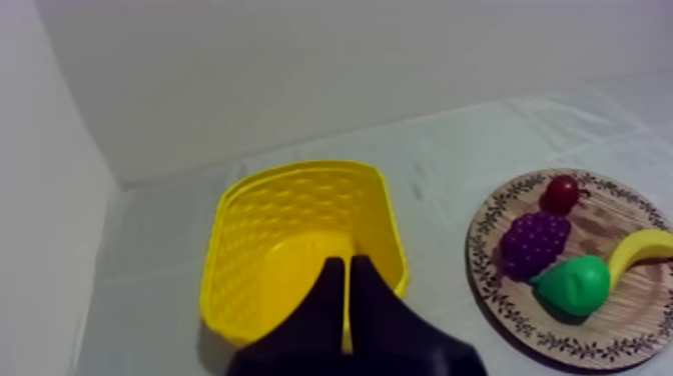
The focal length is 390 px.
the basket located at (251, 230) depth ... 480 millimetres
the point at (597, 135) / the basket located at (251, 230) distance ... 633 millimetres
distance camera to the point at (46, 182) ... 449 millimetres
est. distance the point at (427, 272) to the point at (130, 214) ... 513 millimetres
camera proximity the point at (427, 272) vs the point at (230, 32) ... the point at (427, 272)
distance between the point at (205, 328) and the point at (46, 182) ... 319 millimetres
